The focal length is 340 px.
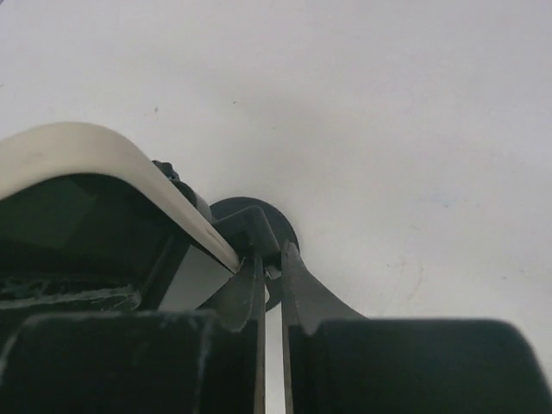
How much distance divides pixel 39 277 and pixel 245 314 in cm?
6.5

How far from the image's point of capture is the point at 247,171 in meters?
0.343

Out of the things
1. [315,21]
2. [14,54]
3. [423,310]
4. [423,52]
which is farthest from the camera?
[14,54]

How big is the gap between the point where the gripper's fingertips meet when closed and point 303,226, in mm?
174

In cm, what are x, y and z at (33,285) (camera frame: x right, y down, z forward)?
(-7.0, 2.1, 9.5)

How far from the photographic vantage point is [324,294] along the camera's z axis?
89 millimetres

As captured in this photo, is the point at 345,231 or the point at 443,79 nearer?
the point at 345,231

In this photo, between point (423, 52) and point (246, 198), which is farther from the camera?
point (423, 52)

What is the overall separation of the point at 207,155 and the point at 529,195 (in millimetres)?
313

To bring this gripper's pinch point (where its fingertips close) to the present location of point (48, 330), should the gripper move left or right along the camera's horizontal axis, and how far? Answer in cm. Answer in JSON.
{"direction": "left", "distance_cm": 2.2}

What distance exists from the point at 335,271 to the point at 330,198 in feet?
0.228

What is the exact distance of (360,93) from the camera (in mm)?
356

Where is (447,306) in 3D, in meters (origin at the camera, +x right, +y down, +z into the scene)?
(0.147, 0.082, 0.289)

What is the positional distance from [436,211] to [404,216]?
0.031m

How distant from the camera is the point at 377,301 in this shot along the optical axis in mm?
296

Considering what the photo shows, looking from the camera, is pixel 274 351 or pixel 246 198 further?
pixel 246 198

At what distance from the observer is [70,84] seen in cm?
39.6

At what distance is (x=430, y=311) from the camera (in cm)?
28.9

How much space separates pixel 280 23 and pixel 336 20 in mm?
65

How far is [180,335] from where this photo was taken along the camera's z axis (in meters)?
0.033

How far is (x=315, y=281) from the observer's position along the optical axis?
0.325ft

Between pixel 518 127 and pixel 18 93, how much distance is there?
0.556 meters

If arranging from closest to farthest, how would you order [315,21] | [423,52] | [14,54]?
[423,52]
[315,21]
[14,54]

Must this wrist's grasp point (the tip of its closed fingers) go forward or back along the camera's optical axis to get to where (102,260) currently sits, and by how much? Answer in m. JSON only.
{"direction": "back", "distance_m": 0.037}

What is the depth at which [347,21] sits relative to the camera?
1.260 feet

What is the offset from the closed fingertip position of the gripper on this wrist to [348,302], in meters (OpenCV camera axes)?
(0.065, 0.063, 0.149)

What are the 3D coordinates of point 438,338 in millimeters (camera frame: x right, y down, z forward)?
(16, 12, 32)
